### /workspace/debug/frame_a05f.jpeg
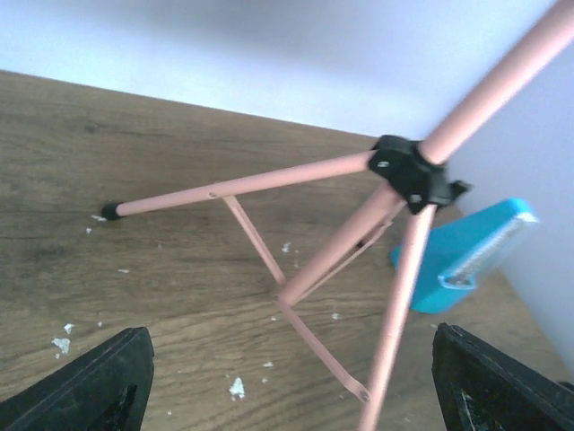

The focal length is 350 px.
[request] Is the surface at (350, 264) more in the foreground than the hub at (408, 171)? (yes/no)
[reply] no
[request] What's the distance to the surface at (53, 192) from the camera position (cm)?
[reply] about 38.4 cm
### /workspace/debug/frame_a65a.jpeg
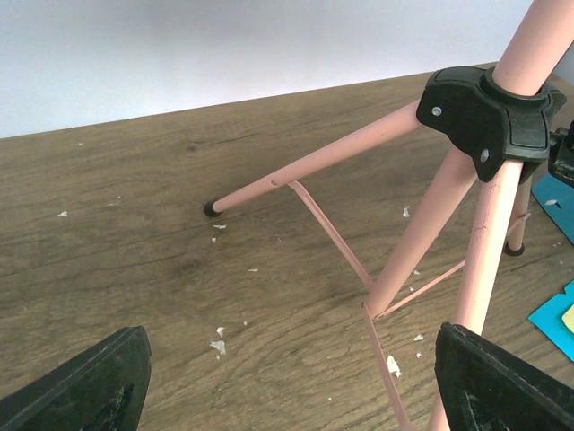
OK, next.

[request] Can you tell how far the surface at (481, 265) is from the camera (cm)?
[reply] about 15.2 cm
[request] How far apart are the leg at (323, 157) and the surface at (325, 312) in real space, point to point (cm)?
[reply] about 17.8 cm
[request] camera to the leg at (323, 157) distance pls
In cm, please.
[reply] about 24.8 cm
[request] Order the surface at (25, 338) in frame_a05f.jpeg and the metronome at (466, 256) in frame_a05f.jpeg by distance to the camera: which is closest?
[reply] the surface at (25, 338) in frame_a05f.jpeg
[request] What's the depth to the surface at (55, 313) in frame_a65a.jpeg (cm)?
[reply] about 33.9 cm
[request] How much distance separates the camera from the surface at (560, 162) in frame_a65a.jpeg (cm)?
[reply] about 14.6 cm
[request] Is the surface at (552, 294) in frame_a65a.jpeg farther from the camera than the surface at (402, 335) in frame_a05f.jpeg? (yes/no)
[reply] no
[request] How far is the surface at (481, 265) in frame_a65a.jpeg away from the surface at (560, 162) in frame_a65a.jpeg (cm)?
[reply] about 5.3 cm
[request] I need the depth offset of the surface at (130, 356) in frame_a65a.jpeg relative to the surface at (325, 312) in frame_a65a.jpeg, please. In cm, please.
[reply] about -27.5 cm
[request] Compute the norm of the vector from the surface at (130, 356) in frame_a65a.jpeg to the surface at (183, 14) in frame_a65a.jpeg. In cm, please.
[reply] about 48.0 cm
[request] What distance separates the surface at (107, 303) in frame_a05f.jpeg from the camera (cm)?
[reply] about 34.1 cm
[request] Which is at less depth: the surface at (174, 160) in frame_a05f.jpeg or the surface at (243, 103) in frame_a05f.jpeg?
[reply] the surface at (174, 160) in frame_a05f.jpeg
